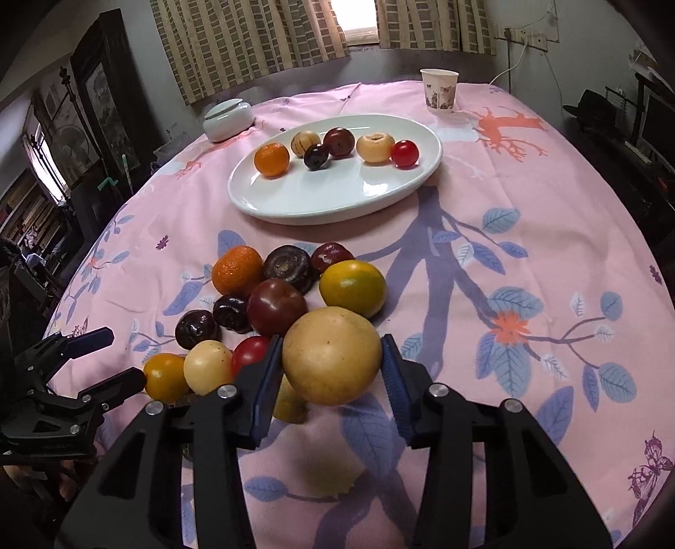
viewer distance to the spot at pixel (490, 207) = 20.4 centimeters.
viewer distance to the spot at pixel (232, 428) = 6.2 centimeters.
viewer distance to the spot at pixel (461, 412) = 6.3 centimeters.
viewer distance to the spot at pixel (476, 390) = 12.1 centimeters.
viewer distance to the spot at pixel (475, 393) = 12.1 centimeters.
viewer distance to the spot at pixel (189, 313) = 17.9 centimeters.
